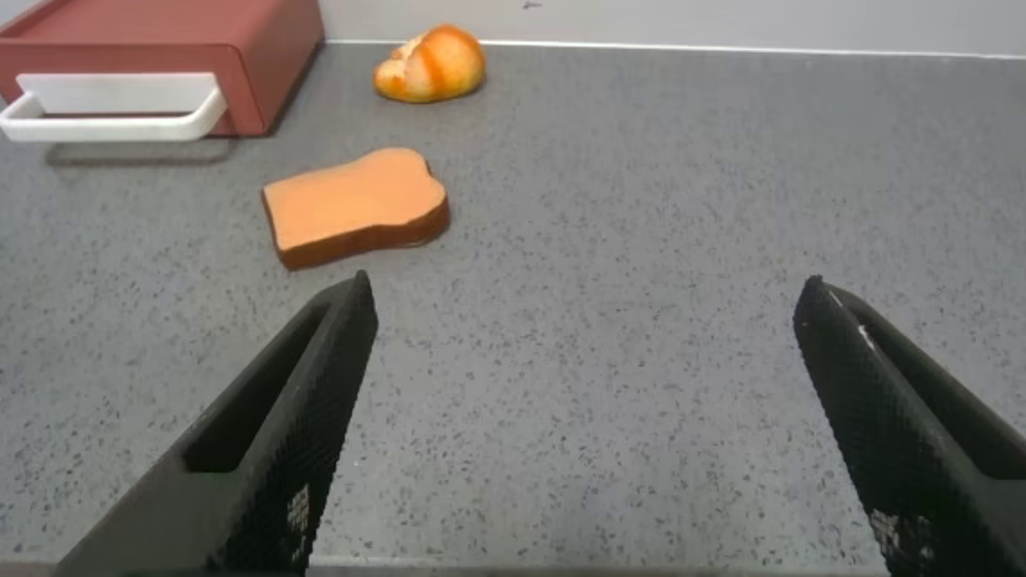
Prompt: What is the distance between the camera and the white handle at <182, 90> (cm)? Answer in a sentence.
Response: From the lens, the white handle at <182, 90> is about 45 cm away.

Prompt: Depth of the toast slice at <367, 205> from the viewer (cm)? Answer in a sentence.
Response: The toast slice at <367, 205> is at a depth of 39 cm.

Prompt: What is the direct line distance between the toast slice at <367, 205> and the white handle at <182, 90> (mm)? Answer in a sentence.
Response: A straight line from the toast slice at <367, 205> to the white handle at <182, 90> would be 203 mm long.

